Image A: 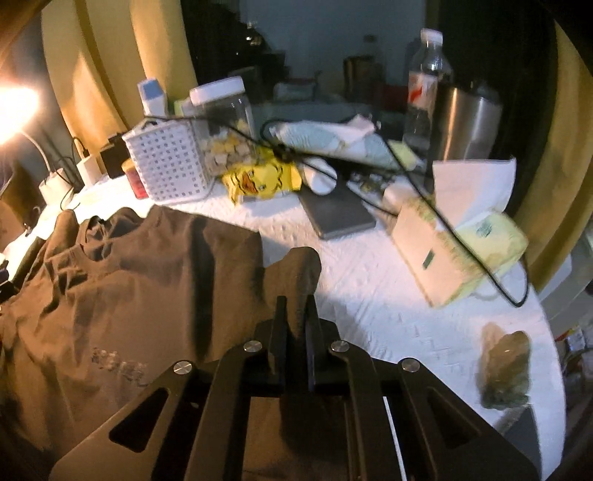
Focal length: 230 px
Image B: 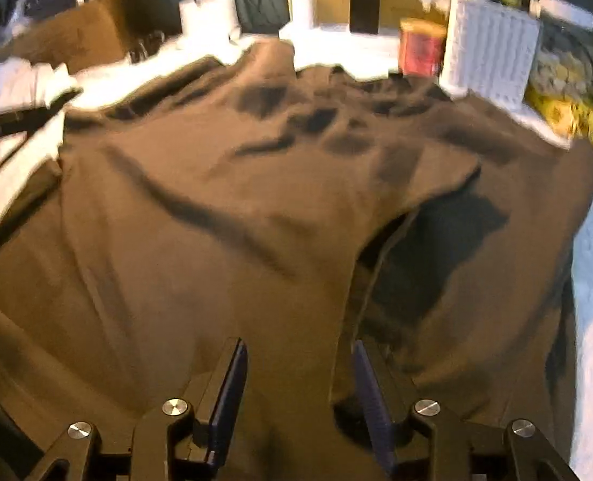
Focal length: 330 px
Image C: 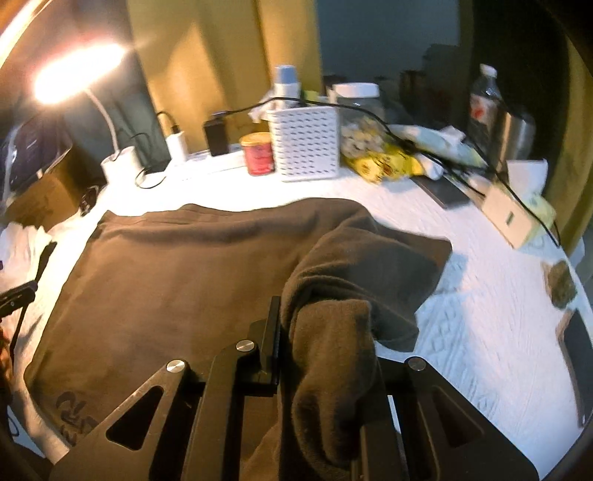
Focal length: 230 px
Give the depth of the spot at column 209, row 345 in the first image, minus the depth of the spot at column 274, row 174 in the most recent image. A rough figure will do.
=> -228 millimeters
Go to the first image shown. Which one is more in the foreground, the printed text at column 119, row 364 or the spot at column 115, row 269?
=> The printed text at column 119, row 364
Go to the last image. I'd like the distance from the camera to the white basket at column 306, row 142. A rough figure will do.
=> 303 millimeters
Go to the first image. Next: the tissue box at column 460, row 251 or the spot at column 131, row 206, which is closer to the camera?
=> The tissue box at column 460, row 251
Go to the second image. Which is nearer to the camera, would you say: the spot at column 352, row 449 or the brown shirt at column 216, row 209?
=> The spot at column 352, row 449
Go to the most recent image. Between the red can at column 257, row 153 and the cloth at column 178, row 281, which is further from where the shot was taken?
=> The red can
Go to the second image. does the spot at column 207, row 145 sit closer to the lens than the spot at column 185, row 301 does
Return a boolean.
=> False
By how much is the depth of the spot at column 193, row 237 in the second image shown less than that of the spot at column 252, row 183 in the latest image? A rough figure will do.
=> 163 millimeters
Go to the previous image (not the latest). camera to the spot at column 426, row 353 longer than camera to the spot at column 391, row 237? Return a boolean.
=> False
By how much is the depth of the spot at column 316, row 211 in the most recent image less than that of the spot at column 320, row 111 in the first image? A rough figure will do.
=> 242 millimeters
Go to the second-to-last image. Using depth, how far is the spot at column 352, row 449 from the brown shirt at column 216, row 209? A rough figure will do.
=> 153 millimeters
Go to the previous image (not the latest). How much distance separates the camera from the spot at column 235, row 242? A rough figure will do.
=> 186 millimeters
